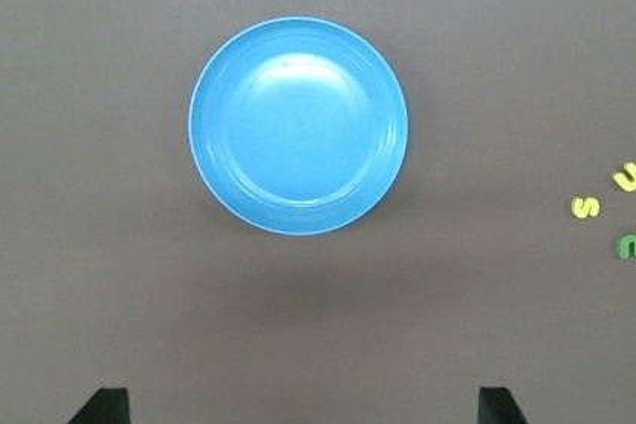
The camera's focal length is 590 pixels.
Operator: Determine whether the blue plate near (298, 126) is narrower than 30cm.
Robot: yes
